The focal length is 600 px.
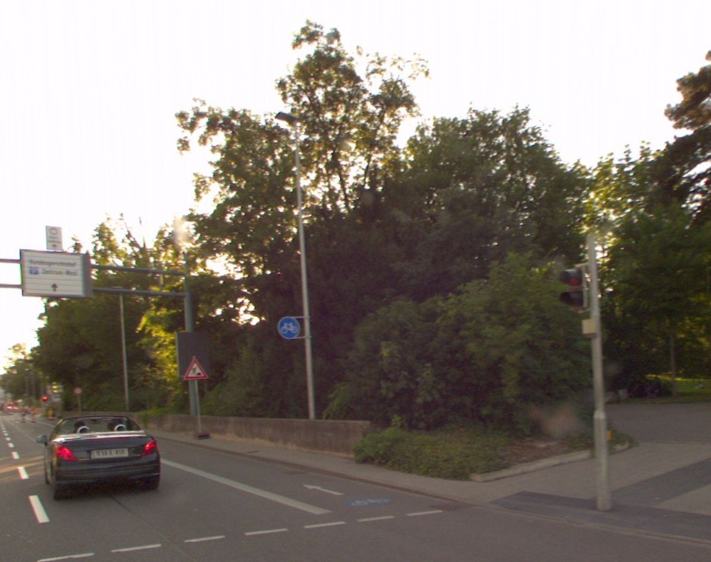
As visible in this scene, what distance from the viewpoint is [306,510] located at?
817 cm

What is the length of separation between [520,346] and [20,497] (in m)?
9.96

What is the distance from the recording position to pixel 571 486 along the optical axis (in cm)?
846

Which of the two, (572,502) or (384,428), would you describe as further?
(384,428)

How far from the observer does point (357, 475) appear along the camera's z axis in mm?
10975

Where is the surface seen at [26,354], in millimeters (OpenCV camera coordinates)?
(-35729, 8358, 68929)

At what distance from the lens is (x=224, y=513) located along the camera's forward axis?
27.1 ft

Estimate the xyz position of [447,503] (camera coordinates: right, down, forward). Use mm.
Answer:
(1376, 3222, 8316)

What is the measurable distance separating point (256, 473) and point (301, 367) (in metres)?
5.58

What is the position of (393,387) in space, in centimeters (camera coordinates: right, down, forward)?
(86, 227, 1268)

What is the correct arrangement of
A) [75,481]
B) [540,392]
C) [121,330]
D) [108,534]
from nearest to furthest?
[108,534] < [75,481] < [540,392] < [121,330]

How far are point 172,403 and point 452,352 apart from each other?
25.3 m

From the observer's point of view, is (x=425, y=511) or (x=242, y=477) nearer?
(x=425, y=511)

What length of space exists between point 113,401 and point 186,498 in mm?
36244

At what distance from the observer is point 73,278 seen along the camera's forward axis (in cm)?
2413

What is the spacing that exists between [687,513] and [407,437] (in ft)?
19.9

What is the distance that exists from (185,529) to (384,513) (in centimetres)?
254

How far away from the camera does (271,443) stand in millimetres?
16976

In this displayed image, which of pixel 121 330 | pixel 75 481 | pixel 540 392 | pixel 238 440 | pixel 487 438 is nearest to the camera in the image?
pixel 75 481

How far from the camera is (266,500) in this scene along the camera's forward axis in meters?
9.06

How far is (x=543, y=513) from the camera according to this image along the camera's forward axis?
23.5 feet

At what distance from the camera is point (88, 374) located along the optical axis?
5582 centimetres
